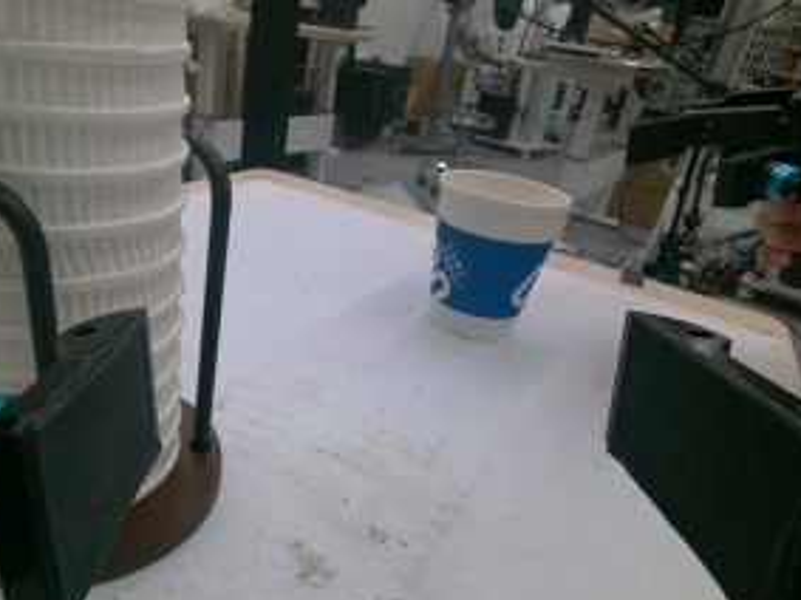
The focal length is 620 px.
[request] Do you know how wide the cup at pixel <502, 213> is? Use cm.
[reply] 6.2
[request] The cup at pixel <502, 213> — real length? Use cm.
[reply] 11.0
